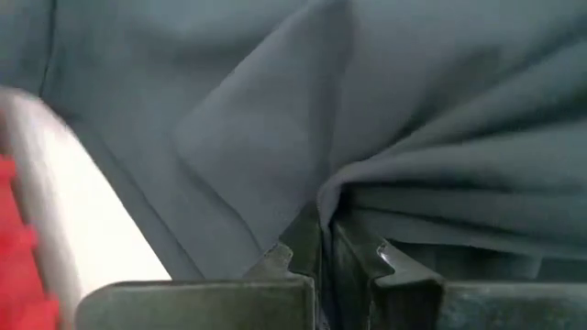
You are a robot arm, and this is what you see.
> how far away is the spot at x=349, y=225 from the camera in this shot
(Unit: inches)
Roughly 3.4 inches.
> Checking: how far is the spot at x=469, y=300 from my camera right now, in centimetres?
I'd estimate 3.5 centimetres.
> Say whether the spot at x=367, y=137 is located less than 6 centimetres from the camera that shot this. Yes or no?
No
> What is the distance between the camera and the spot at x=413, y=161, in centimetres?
Depth: 8.8 centimetres.
